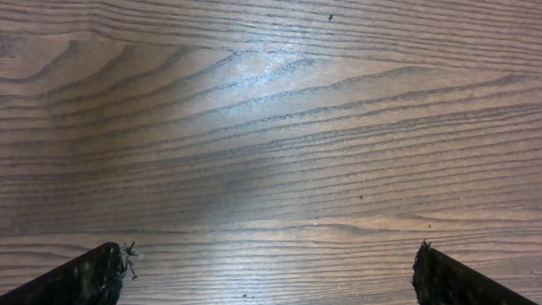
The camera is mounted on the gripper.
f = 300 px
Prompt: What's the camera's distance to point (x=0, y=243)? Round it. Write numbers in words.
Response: nineteen centimetres

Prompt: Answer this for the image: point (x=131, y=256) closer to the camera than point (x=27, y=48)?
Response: no

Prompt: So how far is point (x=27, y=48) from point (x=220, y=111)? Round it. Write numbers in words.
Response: twelve centimetres

